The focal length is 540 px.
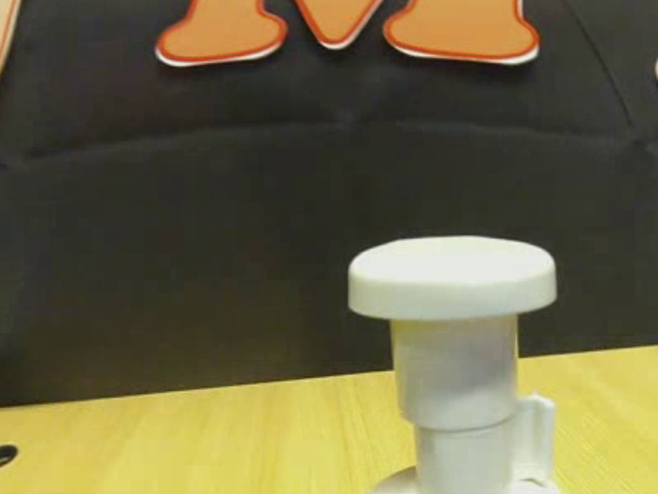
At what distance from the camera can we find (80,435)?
1.792 ft

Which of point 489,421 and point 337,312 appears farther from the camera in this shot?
point 337,312

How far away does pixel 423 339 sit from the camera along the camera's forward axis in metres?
0.084

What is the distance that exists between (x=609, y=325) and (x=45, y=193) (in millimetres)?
725

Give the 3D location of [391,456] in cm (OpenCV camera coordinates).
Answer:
(5.3, 21.8, 45.1)

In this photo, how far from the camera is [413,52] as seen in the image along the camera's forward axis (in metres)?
0.522

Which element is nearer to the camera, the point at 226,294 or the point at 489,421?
the point at 489,421

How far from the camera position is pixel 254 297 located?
0.595m

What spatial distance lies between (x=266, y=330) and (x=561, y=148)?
412 mm

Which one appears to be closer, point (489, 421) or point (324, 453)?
point (489, 421)

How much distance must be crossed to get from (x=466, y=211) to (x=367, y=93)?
185 mm

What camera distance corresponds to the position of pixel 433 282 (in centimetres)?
7.9

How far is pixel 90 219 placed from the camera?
1.816 feet

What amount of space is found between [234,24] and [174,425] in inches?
19.21

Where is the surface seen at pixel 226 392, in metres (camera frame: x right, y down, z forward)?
(-0.133, 0.194, 0.629)

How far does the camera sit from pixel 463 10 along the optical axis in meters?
0.511

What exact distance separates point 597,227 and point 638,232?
0.215ft

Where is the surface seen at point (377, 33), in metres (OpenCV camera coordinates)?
(0.033, -0.257, 0.519)

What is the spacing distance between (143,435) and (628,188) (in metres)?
0.659

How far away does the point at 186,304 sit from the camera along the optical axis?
592mm

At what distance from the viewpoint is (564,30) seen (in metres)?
0.523
